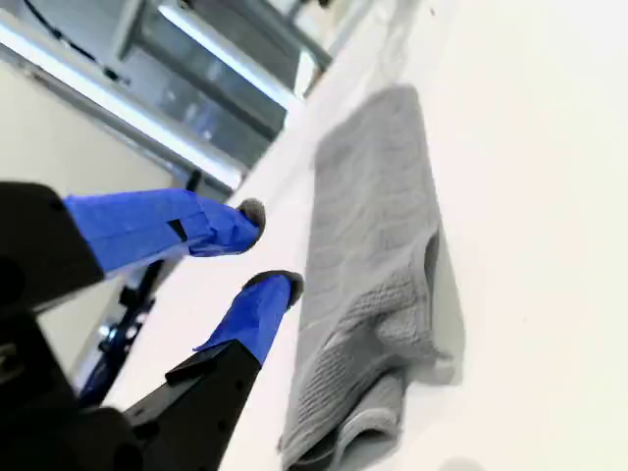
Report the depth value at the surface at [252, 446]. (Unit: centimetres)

The camera is 27.3 cm from the surface at [252, 446].

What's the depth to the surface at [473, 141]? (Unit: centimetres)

25.1 cm from the camera.

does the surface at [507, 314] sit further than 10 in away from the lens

no

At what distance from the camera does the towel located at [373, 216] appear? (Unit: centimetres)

That's 26.1 cm.

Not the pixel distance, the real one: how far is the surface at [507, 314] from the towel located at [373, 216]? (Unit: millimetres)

Approximately 104 mm.

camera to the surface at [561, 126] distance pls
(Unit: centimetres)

Maybe 20.4 cm.

